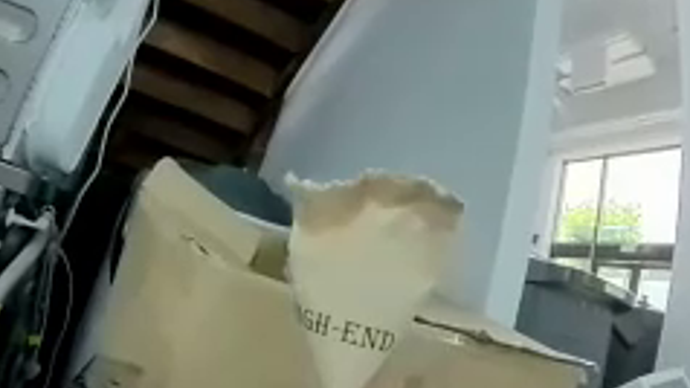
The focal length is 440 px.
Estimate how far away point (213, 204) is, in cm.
83.2
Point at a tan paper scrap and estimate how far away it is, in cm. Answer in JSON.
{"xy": [366, 270], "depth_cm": 11.0}
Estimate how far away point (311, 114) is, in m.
2.01
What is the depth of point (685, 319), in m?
1.08
